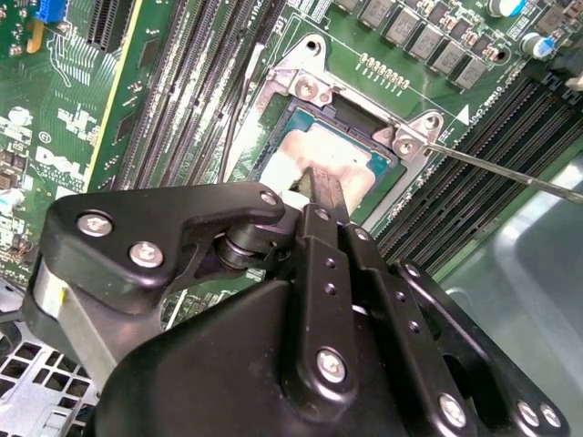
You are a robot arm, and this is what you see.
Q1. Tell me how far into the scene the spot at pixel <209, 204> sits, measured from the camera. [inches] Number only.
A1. 3.9

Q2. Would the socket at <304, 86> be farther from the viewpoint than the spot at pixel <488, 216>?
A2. Nope

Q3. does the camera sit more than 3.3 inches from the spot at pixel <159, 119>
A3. Yep

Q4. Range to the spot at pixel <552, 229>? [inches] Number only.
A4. 6.1

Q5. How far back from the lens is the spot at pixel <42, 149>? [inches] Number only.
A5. 6.3

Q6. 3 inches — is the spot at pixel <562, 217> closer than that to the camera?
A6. Nope

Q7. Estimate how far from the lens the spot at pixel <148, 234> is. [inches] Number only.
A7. 3.1

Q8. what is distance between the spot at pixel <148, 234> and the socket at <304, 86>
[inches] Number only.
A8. 3.4

